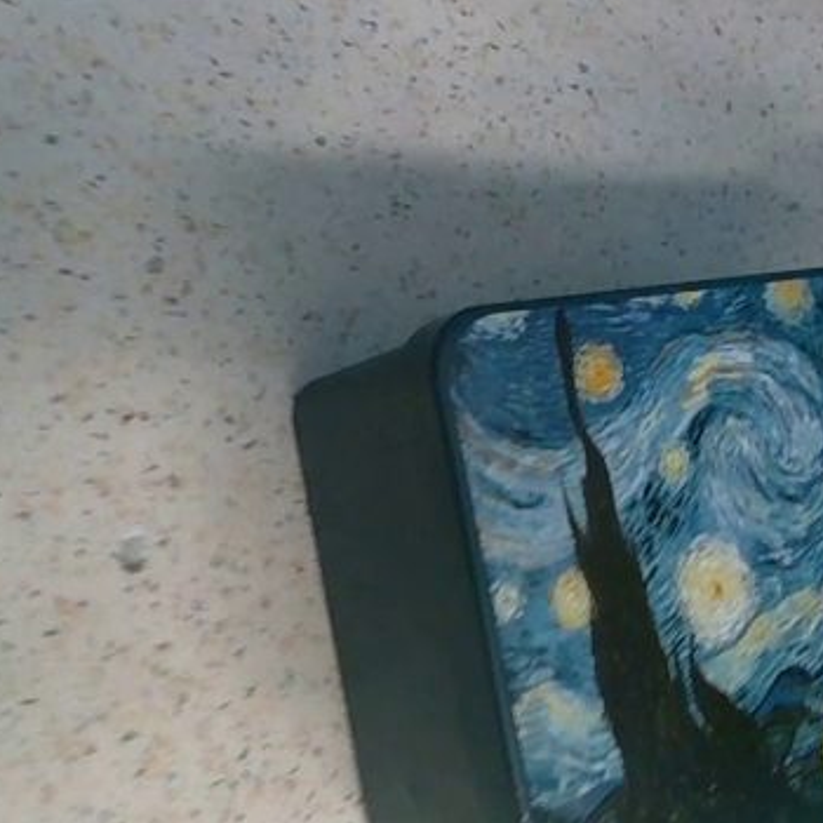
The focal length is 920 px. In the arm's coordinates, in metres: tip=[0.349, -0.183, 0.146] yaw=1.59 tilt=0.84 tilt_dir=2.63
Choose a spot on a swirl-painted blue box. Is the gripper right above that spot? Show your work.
Swirl-painted blue box: pixel (624, 520)
Going straight down, the gripper lands at: (84, 638)
Error right in the image ≈ 0.092 m
Error up in the image ≈ 0.025 m
Image right, in the arm's axes = (cos(yaw), sin(yaw)) = (cos(1.59), sin(1.59)) = (-0.019, 1.000)
Image up, in the arm's axes = (-sin(yaw), cos(yaw)) = (-1.000, -0.019)
Move = error right × image right + error up × image up = 0.092 × (-0.019, 1.000) + 0.025 × (-1.000, -0.019) = (-0.027, 0.092) m
New position = tip + move = (0.349, -0.183) + (-0.027, 0.092) = (0.322, -0.091) m
Length of the move = √((-0.027)² + 0.092²) = 0.096 m
Lined up (within 0.02 m)? 0.096 ≥ 0.02, so no
